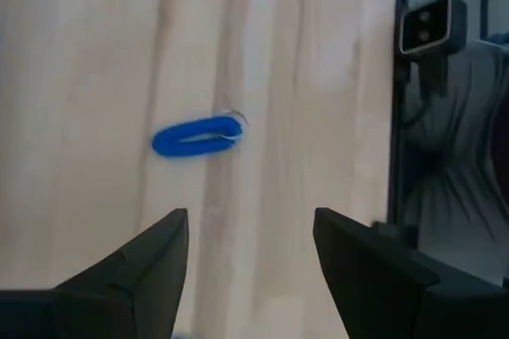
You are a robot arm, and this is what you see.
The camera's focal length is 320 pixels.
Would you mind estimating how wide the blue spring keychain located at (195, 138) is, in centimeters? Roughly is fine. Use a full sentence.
The blue spring keychain located at (195, 138) measures 2 cm across.

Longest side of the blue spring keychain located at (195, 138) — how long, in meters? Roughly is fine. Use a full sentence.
The actual length of the blue spring keychain located at (195, 138) is close to 0.06 m.

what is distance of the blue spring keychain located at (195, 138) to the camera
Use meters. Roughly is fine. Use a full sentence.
From where the picture was taken, the blue spring keychain located at (195, 138) is about 0.22 m away.

